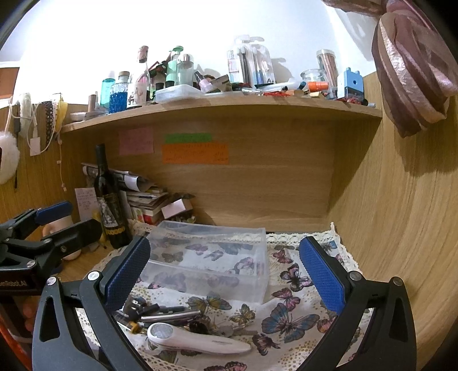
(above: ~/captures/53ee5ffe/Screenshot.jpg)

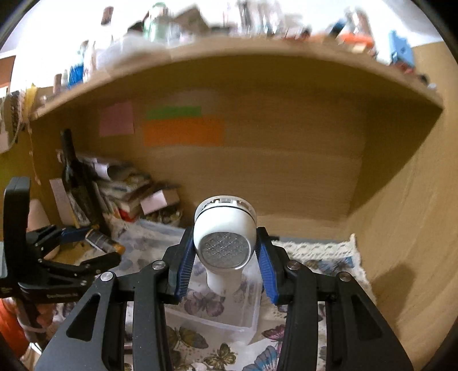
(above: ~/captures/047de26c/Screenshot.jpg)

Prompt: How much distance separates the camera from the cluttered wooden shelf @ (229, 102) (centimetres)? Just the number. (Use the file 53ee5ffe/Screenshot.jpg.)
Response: 24.9

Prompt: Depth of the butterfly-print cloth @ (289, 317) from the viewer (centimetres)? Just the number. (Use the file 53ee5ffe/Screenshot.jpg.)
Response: 22.7

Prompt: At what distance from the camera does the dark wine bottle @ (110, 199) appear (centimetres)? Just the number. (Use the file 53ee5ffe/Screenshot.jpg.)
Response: 38.0

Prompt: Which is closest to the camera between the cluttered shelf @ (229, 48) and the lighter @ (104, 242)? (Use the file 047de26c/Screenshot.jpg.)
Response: cluttered shelf

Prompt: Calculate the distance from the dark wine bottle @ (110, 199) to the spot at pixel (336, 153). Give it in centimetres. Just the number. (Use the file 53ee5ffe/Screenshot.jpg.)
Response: 61.9

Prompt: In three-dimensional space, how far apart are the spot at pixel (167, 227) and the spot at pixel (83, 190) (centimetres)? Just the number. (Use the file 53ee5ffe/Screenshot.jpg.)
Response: 29.5

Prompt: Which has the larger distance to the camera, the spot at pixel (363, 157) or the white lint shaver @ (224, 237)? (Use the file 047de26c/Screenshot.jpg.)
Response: spot at pixel (363, 157)

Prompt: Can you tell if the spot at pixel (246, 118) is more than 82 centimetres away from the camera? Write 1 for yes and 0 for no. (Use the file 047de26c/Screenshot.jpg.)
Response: 0

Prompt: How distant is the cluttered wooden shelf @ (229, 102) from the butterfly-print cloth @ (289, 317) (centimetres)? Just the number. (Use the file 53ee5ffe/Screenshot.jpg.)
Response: 36.7

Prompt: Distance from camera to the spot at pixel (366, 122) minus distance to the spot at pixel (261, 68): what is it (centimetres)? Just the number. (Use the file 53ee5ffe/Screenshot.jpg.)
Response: -11.2

